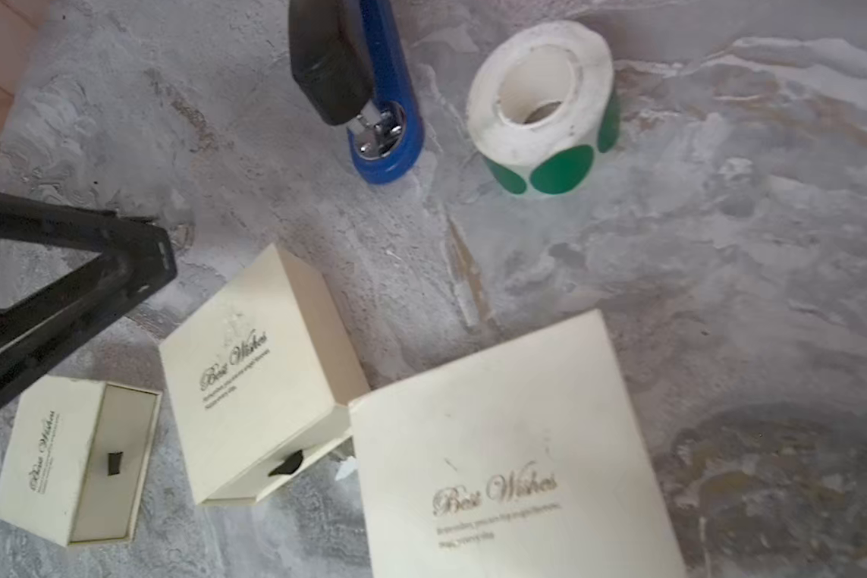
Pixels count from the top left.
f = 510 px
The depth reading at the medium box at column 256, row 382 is 0.216 meters.
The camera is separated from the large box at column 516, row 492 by 0.156 meters.
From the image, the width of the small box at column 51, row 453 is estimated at 0.085 meters.
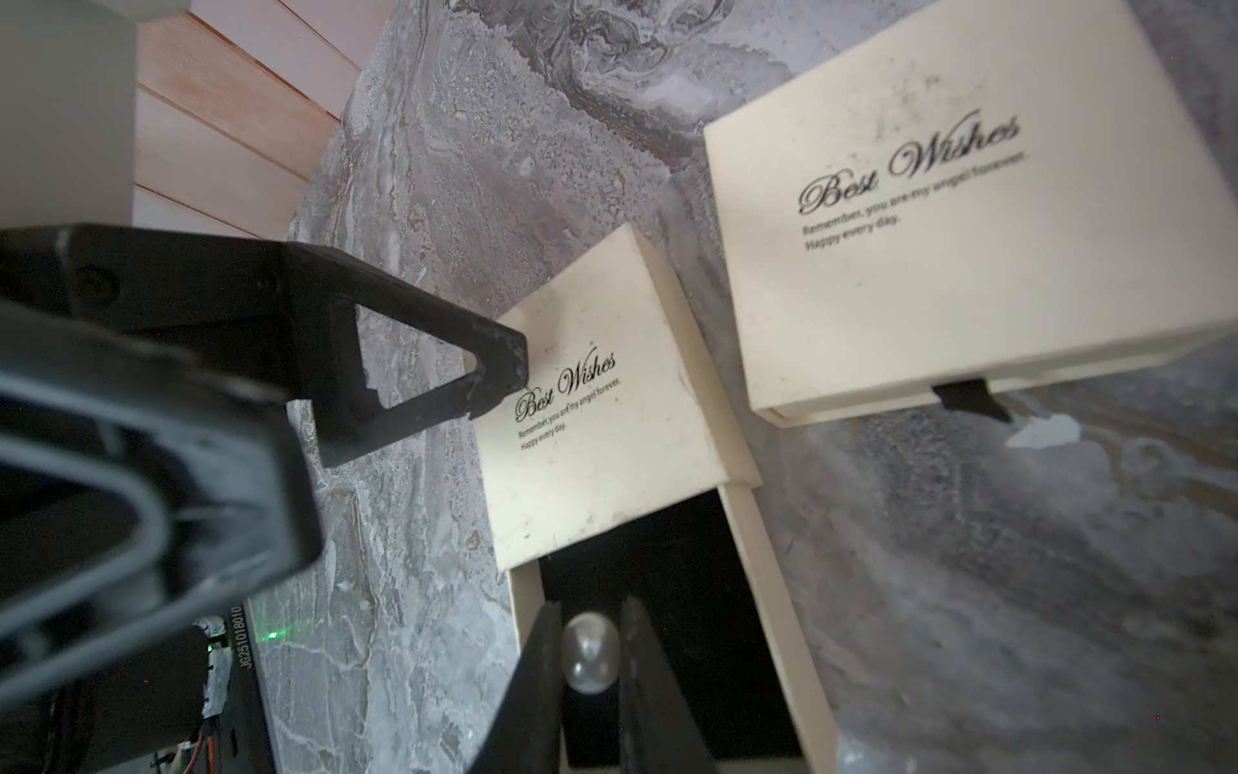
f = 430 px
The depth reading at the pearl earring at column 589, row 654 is 0.079 meters.
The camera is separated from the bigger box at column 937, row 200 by 0.090 meters.
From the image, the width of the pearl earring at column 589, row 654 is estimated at 0.011 meters.
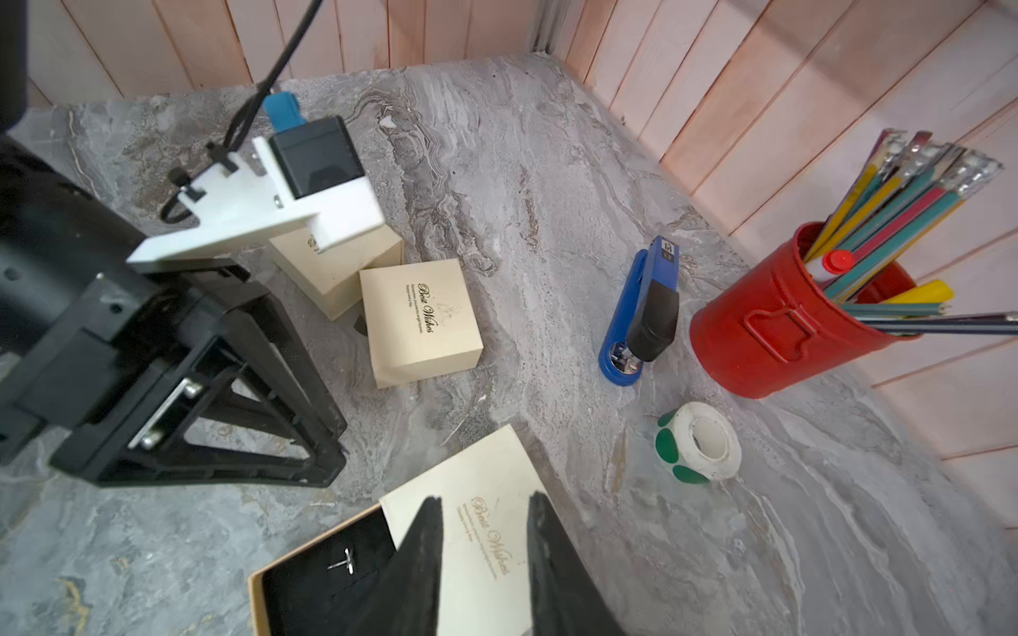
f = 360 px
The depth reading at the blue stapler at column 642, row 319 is 0.274 meters.
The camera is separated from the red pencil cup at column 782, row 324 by 0.262 meters.
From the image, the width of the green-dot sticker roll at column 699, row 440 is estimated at 0.059 meters.
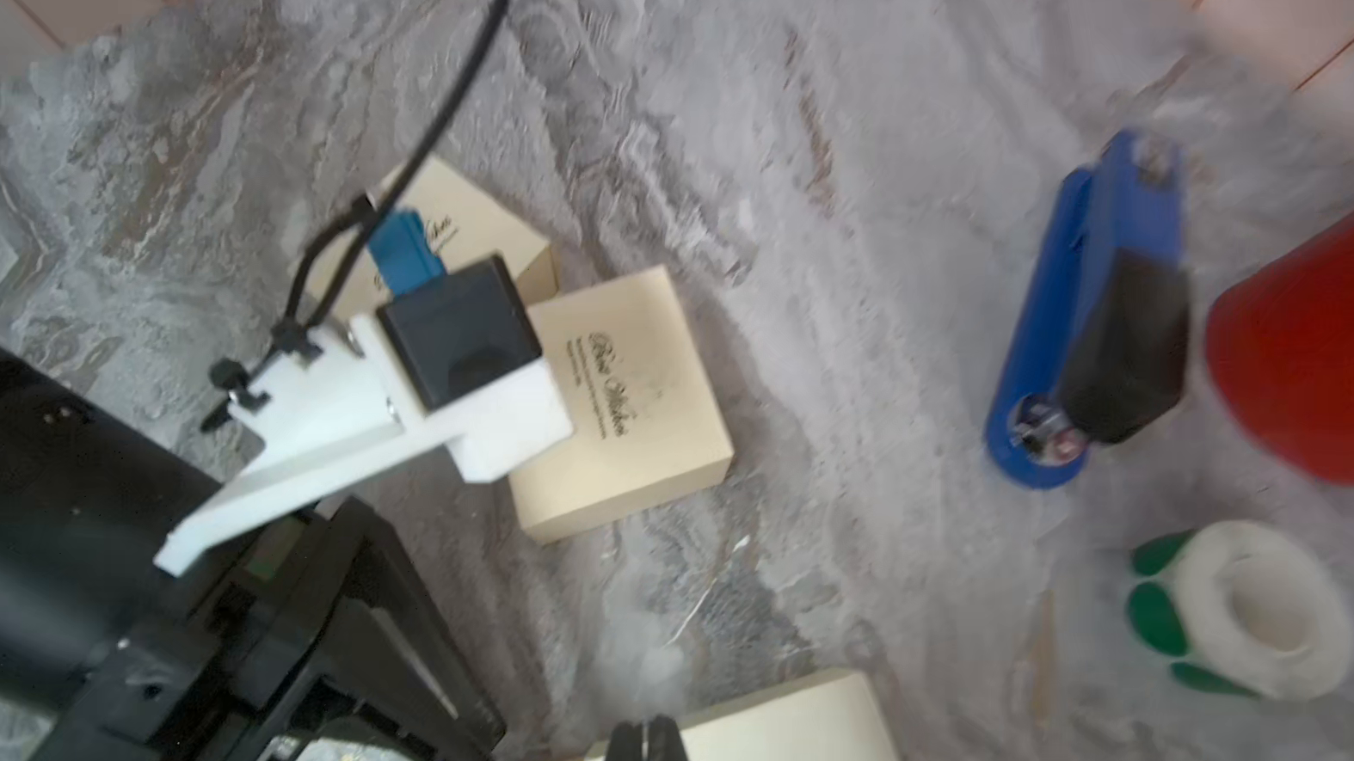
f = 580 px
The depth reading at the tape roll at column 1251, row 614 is 0.197 meters.
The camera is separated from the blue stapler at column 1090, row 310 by 0.209 meters.
